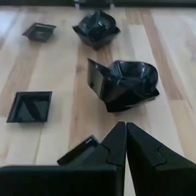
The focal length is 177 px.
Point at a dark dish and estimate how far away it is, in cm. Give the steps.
Pixel: (95, 27)
Opposite edges: (81, 40), (113, 18)
Size in the image = √((113 - 81)² + (40 - 18)²) = 39 px
Real size ≈ 9.2 cm
Distance = focal length · real size / size in the image = 177 · 9.2 / 39 = 41.8 cm
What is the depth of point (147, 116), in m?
0.31
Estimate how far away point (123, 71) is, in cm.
29.9
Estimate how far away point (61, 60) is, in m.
0.39
